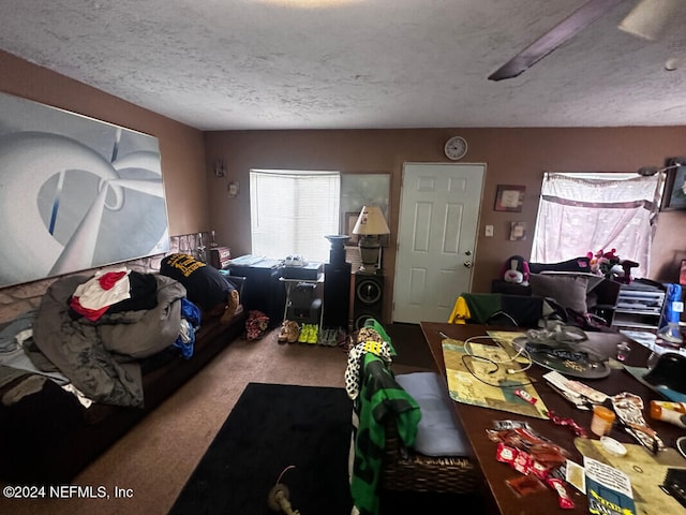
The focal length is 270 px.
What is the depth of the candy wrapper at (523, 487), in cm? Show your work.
Endpoints: (505, 481), (546, 489)
Real size ≈ 10.8 cm
Size in pixels = √((546 - 505)² + (489 - 481)²) = 42 px
Distance from the camera = focal length · real size / size in pixels = 270 · 10.8 / 42 = 69.4 cm
